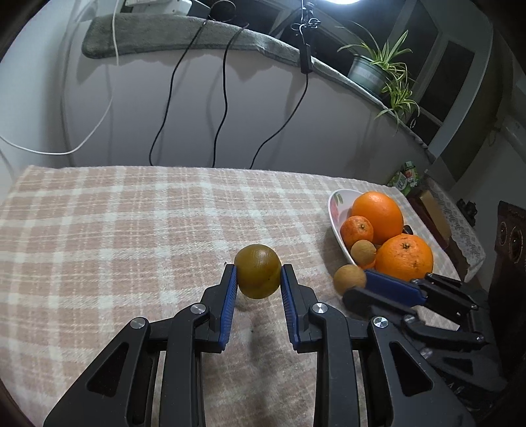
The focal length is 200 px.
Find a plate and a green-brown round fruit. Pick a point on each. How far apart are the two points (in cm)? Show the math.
Plate: pixel (342, 199), depth ≈ 25.4 cm
Green-brown round fruit: pixel (258, 264), depth ≈ 11.4 cm
Offset in the image plane ≈ 12.3 cm
Depth offset = 25.4 - 11.4 = 14.0 cm
Total distance = √(offset in the image plane² + depth offset²) = √(12.3² + 14.0²) = 18.6 cm
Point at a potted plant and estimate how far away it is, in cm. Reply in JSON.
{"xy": [375, 71], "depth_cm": 41.9}
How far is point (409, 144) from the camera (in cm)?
66.8
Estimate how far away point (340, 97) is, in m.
0.42
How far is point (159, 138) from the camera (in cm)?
35.5
